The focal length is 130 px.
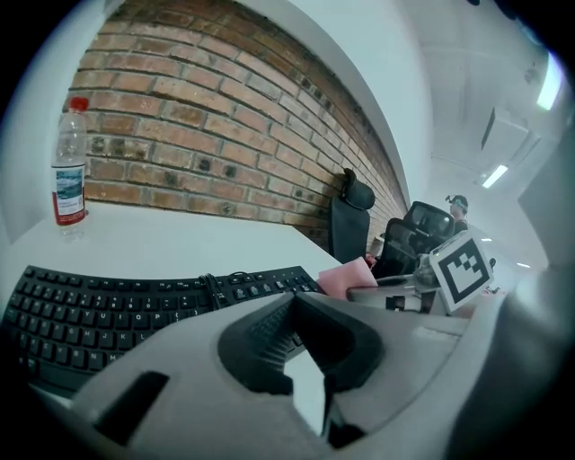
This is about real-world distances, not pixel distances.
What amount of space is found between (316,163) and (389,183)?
1071 mm

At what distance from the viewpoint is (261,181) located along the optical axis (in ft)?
1.482

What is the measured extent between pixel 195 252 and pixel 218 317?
0.699ft

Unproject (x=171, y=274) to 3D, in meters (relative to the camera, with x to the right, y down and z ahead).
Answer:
(-0.176, 0.068, 0.155)

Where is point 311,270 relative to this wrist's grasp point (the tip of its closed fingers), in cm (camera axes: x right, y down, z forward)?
(4.1, 4.9, 20.4)

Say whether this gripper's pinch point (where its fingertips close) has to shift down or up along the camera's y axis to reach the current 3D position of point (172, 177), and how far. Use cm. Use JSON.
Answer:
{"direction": "up", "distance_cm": 19.2}

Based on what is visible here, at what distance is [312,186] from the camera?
59.4cm

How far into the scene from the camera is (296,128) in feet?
1.413

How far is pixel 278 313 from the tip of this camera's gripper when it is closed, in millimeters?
34

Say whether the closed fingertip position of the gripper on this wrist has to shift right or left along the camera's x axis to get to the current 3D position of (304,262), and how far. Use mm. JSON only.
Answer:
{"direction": "right", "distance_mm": 26}

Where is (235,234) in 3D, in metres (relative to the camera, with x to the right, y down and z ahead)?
(-0.147, 0.018, 0.346)

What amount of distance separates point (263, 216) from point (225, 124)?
0.335 metres

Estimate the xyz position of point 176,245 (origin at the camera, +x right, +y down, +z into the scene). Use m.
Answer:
(-0.218, 0.034, 0.212)

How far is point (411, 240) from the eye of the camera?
2.343 feet

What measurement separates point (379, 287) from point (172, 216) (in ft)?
1.555

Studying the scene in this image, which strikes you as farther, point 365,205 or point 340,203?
point 365,205

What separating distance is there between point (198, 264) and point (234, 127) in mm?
378

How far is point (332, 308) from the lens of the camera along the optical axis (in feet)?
0.248

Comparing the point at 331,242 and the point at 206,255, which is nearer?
the point at 206,255

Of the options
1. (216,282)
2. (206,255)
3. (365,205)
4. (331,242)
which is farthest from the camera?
(365,205)

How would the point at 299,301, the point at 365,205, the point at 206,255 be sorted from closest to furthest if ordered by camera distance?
the point at 299,301
the point at 206,255
the point at 365,205

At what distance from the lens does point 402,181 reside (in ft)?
3.861

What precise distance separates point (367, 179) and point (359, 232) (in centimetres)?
43.3

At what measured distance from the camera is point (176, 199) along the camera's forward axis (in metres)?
0.318

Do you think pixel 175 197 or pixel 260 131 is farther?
pixel 260 131

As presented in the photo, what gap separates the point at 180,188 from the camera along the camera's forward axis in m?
0.312

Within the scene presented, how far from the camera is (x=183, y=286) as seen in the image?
124mm
